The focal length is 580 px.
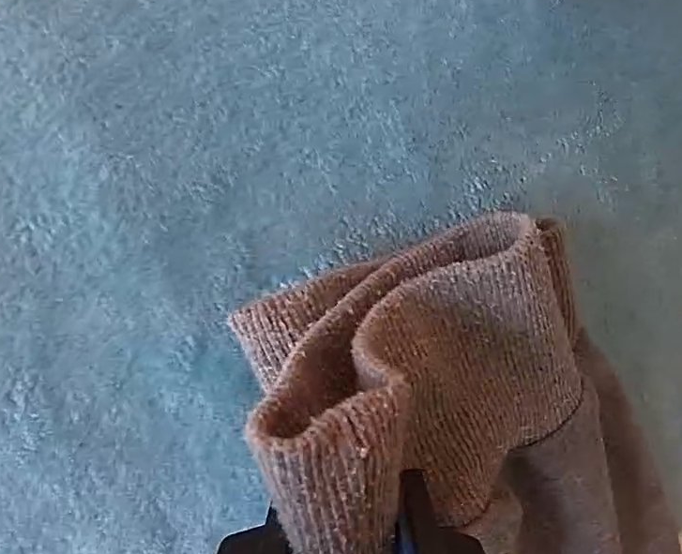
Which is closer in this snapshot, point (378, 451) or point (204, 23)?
point (378, 451)

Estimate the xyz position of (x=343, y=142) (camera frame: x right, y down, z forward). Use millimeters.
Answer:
(1, -35, 149)

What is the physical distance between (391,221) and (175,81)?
0.219 ft

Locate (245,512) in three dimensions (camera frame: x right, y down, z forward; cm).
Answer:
(-2.5, 6.0, 13.9)

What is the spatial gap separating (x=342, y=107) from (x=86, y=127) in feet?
0.215

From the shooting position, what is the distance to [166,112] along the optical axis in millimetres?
133

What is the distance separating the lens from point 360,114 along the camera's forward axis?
15.0 centimetres

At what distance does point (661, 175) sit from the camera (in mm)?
192

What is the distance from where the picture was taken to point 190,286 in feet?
0.443

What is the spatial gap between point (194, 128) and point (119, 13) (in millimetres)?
37

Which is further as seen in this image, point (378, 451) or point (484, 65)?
point (484, 65)

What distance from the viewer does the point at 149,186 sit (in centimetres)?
13.2

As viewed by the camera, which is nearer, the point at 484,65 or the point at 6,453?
the point at 6,453

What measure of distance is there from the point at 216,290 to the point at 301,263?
0.022 meters

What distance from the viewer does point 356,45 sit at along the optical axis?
15.0 centimetres

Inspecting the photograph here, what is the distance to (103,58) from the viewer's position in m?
0.126

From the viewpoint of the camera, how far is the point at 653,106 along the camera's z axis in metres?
0.192

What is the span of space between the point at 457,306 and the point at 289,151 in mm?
57

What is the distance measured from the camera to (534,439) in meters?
0.134

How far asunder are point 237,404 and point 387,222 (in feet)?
0.200

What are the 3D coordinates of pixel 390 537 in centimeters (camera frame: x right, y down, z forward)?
(0.9, 4.9, 10.1)
